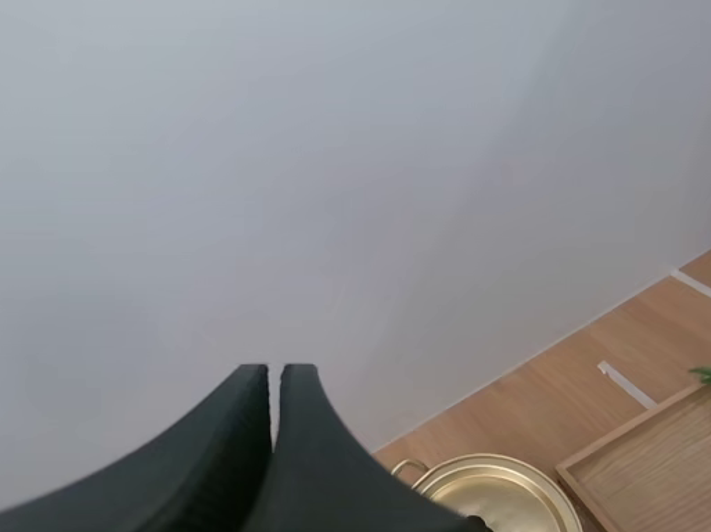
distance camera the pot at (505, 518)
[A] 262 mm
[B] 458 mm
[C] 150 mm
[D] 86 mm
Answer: [B] 458 mm
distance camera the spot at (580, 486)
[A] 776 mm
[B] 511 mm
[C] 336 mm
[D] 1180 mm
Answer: [B] 511 mm
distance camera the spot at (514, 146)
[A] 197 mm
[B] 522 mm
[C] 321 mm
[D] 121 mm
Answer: [B] 522 mm
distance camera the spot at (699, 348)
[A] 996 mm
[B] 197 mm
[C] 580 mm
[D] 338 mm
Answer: [C] 580 mm
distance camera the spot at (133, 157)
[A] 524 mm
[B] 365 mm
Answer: [B] 365 mm
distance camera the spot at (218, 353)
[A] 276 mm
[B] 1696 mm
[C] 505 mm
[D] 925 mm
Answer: [C] 505 mm
